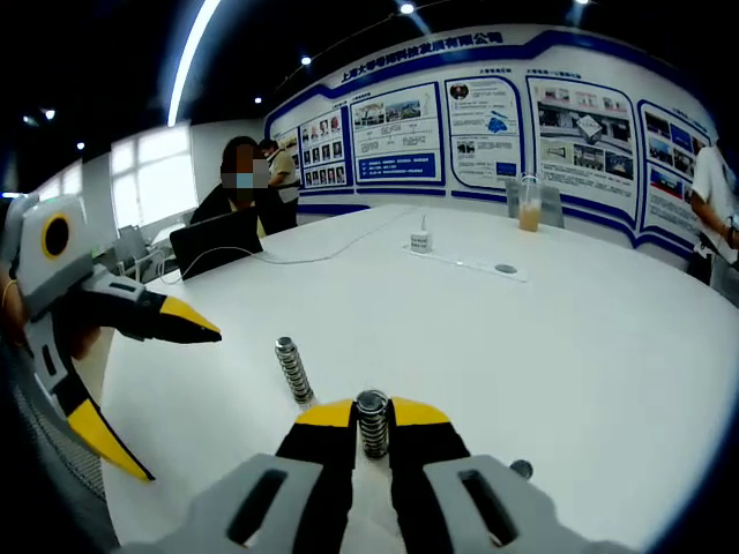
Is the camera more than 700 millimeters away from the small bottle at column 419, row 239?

No.

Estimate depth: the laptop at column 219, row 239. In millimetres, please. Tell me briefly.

495 millimeters or so.

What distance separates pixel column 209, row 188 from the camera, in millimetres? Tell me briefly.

Estimated at 3515 millimeters.

